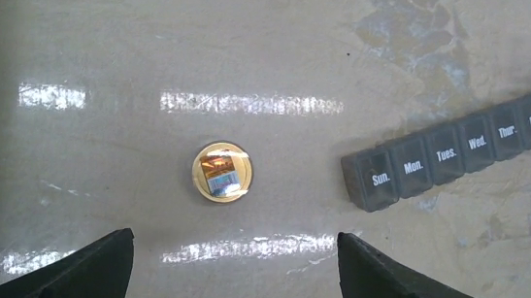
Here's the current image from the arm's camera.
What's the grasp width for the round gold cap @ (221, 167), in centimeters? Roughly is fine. About 4 cm, judging by the image.
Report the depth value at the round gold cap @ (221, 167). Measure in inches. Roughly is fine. Maybe 9 in.
